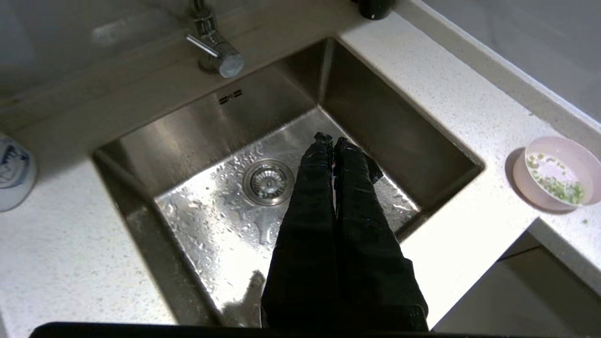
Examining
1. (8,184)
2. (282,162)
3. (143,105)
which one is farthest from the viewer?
(282,162)

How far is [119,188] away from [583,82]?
756mm

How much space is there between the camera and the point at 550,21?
0.466m

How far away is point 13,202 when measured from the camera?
40.7 centimetres

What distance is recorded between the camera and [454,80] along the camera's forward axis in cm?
58.5

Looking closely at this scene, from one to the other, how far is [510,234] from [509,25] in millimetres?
347

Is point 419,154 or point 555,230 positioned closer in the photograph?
point 555,230

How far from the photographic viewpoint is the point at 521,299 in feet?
1.975

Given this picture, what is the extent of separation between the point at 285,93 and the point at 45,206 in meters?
0.448

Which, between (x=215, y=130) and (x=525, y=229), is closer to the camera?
(x=525, y=229)

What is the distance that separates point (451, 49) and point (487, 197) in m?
0.304

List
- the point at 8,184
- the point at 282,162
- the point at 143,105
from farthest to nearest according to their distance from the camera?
the point at 282,162, the point at 143,105, the point at 8,184

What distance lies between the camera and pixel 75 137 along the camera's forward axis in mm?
474

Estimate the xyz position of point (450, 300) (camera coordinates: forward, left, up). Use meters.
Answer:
(0.395, -0.191, -0.165)

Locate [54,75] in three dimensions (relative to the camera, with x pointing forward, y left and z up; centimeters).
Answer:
(45.9, 37.6, 14.8)

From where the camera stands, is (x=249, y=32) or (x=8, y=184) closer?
(x=8, y=184)

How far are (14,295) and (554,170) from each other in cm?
77.3

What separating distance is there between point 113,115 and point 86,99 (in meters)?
0.054

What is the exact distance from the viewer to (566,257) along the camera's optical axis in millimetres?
458

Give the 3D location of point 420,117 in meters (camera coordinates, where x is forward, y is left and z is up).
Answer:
(0.545, -0.210, 0.100)

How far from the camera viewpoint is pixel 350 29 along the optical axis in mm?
631

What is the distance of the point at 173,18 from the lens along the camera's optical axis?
50.2 centimetres

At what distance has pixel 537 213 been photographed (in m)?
0.462
